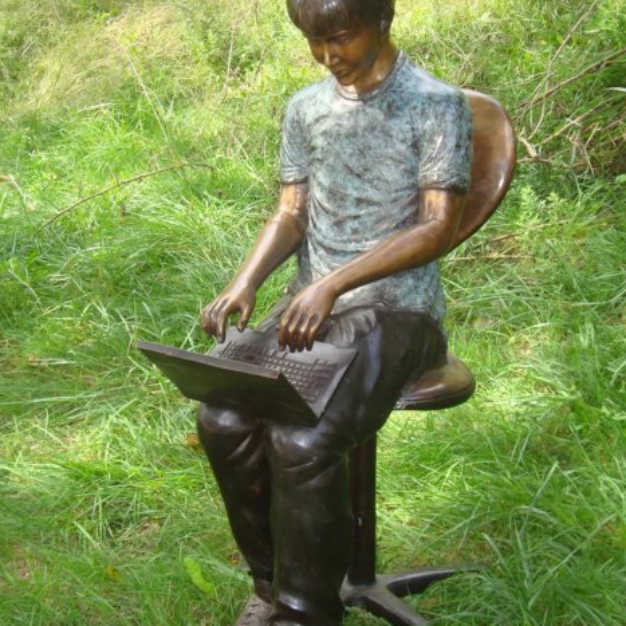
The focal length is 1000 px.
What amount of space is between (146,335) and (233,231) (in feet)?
2.48

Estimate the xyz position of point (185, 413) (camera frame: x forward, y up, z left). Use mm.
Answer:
(3726, -375, 475)

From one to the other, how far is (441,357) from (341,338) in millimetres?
324

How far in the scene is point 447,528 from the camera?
3065 millimetres

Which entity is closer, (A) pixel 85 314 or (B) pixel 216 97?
(A) pixel 85 314

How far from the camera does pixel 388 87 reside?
2.28 metres

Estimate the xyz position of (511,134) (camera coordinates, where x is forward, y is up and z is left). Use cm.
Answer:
(242, 43, -48)

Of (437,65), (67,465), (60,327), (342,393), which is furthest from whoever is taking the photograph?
(437,65)

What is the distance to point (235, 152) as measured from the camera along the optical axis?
5215mm

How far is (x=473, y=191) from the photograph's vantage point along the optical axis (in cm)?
244

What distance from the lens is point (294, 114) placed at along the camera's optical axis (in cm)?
244

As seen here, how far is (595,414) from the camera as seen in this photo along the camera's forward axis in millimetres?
3334

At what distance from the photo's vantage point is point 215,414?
2.32 metres

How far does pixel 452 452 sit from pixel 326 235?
1.22 meters

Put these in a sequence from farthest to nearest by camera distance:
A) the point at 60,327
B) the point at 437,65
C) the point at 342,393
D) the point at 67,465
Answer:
the point at 437,65 > the point at 60,327 > the point at 67,465 > the point at 342,393

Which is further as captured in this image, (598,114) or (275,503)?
(598,114)

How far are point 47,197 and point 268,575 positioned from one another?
125 inches

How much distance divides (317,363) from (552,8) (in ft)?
11.2

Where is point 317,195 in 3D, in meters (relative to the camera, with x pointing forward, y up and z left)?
(2.42, 0.29, -0.01)

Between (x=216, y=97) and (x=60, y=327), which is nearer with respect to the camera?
(x=60, y=327)

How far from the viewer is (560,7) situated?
5038mm

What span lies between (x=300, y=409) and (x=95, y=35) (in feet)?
16.6

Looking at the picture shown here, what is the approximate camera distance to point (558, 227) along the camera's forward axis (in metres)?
4.36
